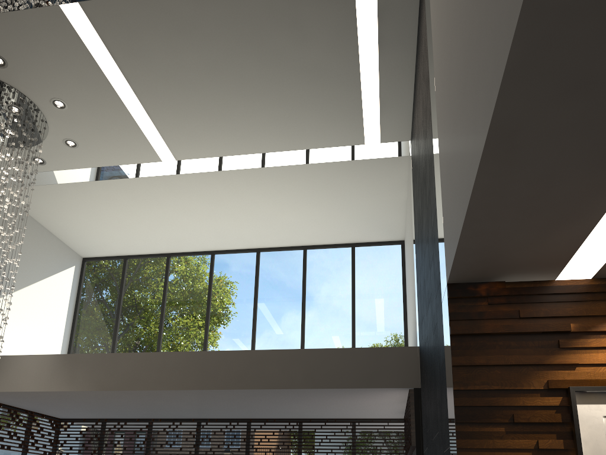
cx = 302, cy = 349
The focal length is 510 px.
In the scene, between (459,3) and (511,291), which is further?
(511,291)

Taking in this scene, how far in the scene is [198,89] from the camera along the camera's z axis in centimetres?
575

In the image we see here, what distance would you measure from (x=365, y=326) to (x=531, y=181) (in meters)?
6.54

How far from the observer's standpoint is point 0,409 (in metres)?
7.71

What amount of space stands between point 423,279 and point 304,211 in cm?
373

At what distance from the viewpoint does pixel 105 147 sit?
6763mm

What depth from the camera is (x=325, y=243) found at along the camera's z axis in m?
9.11

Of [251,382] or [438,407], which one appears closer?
[438,407]

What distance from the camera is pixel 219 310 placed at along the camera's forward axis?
9.15 meters

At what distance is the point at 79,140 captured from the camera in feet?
21.8

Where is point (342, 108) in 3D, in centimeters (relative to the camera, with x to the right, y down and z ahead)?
(47, -283, 599)

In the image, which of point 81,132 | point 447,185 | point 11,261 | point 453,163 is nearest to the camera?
point 453,163

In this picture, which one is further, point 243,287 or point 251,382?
point 243,287

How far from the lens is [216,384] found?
6283 millimetres

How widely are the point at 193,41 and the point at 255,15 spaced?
2.38ft

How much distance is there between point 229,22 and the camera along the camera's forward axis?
4.93 meters

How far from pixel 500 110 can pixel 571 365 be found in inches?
65.2

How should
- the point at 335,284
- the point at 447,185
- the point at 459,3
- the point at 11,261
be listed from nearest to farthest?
the point at 459,3 < the point at 447,185 < the point at 11,261 < the point at 335,284

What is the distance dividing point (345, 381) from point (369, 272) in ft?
11.2

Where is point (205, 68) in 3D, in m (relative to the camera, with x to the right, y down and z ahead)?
(-1.04, -3.02, 5.47)

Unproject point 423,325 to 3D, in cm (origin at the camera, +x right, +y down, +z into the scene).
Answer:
(119, -24, 504)

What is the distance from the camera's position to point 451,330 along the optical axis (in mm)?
2978

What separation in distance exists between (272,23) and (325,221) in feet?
12.1
